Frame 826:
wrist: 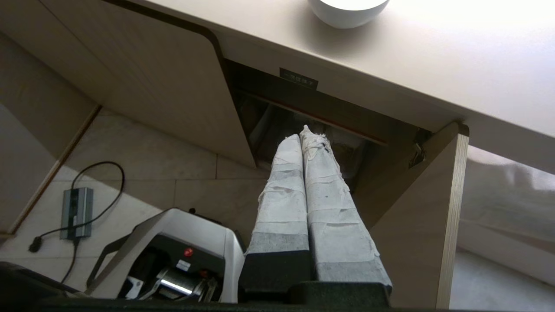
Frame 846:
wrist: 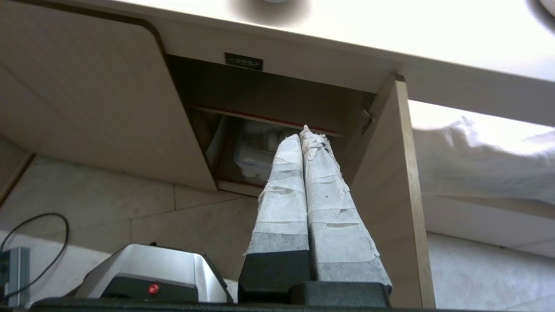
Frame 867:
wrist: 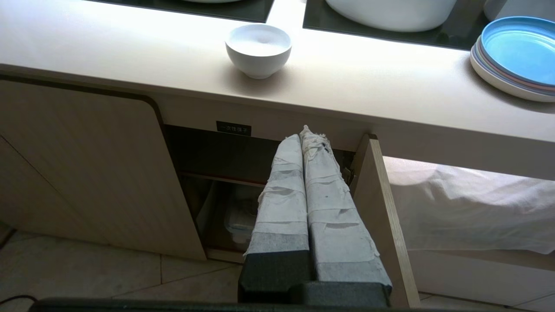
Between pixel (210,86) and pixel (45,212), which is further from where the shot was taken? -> Pixel (45,212)
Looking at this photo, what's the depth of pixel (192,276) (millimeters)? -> ~1170 millimetres
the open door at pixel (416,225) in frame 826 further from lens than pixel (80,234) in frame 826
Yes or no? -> No
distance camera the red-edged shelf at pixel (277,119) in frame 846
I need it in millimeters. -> ~857 millimetres
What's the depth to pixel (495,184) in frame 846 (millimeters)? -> ~836 millimetres
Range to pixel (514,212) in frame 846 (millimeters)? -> ~884 millimetres
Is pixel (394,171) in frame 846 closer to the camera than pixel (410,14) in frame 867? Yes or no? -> Yes
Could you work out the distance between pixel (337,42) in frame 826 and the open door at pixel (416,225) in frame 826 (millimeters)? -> ~303 millimetres
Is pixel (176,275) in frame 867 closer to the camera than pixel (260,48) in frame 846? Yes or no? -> No
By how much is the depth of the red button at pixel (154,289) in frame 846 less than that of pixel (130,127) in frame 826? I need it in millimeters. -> 538 millimetres
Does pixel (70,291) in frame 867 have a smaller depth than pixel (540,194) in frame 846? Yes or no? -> No
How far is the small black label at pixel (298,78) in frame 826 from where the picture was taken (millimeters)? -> ~471 millimetres
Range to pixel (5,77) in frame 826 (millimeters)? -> ~990 millimetres
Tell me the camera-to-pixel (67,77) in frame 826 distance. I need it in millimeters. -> ~1102 millimetres
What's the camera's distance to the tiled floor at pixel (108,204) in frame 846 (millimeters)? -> ~1224 millimetres
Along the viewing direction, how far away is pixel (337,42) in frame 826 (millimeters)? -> ~385 millimetres
